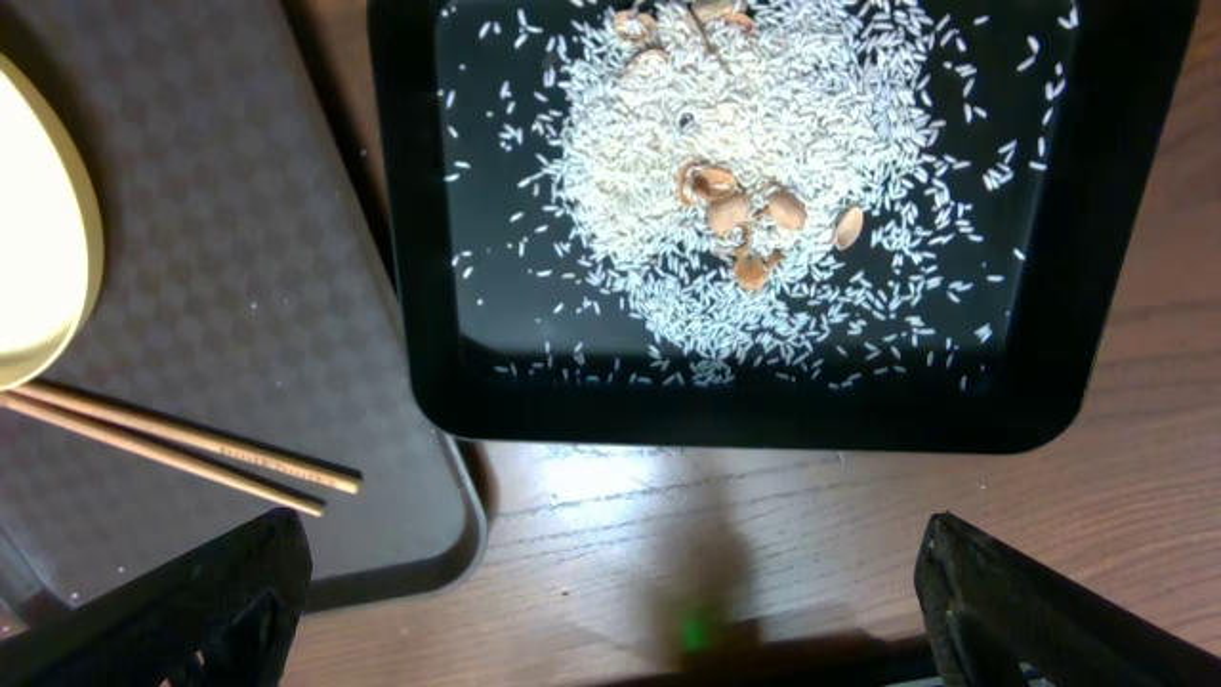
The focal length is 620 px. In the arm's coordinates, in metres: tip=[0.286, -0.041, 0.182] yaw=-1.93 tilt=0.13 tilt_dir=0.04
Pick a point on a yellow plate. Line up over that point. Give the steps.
Yellow plate: pixel (48, 201)
Spot straight below the gripper: (628, 287)
Gap right in the picture ≈ -0.266 m
Gap up in the picture ≈ 0.036 m
Picture right, in the arm's axes = (cos(yaw), sin(yaw)) = (cos(-1.93), sin(-1.93)) = (-0.352, -0.936)
Picture up, in the arm's axes = (-sin(yaw), cos(yaw)) = (0.936, -0.352)
Move = gap right × picture right + gap up × picture up = -0.266 × (-0.352, -0.936) + 0.036 × (0.936, -0.352) = (0.127, 0.236) m
New position = tip + move = (0.286, -0.041) + (0.127, 0.236) = (0.413, 0.195) m
Length of the move = √(0.127² + 0.236²) = 0.268 m
Already lined up (within 0.02 m)? 0.268 ≥ 0.02, so no
